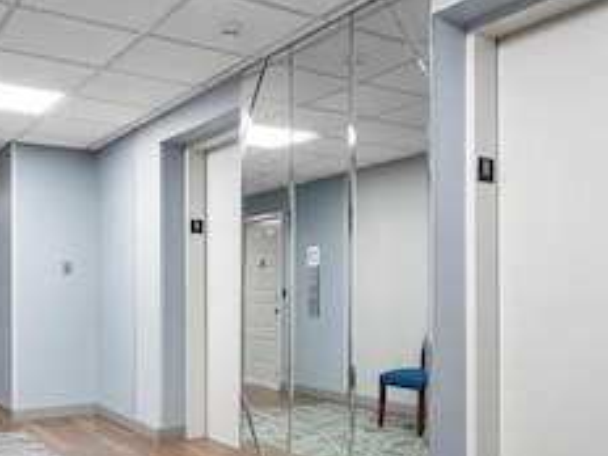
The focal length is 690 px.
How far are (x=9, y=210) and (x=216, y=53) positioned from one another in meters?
3.29

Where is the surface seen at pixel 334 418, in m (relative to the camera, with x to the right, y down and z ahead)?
(0.15, 1.07, 3.76)

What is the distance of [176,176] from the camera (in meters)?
5.57

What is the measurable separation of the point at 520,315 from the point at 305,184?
1.46m

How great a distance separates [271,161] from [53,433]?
3161 millimetres

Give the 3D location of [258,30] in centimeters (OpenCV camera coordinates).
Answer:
(-27, -106, 381)

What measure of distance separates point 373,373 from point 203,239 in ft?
7.86

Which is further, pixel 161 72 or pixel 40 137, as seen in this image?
pixel 40 137

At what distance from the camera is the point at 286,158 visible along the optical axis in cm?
415

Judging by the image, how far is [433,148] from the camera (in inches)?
124

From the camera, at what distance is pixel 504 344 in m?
3.20

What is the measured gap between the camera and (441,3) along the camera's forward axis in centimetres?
315

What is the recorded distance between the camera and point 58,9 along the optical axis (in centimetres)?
343

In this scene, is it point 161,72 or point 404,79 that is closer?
point 404,79

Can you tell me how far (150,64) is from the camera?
4.30 m

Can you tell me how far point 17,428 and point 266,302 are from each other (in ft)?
9.67

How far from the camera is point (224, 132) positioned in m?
5.24

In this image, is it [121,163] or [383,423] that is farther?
[121,163]

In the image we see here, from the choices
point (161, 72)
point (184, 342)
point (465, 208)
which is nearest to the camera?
point (465, 208)

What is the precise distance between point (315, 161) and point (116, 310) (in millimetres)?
3105

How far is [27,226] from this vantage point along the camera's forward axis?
6.35 meters

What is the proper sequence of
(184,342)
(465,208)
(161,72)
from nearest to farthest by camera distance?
(465,208) → (161,72) → (184,342)

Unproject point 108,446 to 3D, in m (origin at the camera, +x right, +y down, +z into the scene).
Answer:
(-1.54, 1.72, 5.17)
